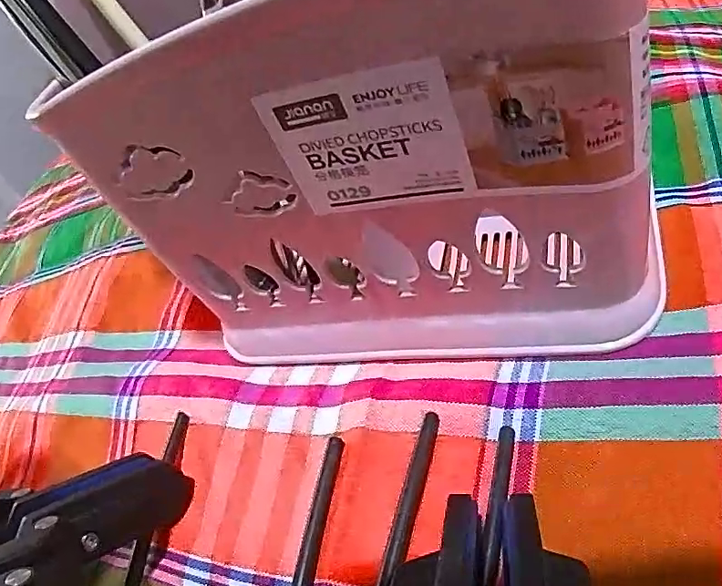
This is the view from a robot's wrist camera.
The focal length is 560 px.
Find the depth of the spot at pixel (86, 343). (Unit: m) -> 0.238
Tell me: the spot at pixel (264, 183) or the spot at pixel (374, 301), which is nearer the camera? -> spot at pixel (264, 183)
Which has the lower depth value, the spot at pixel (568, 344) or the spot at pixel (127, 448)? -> spot at pixel (568, 344)
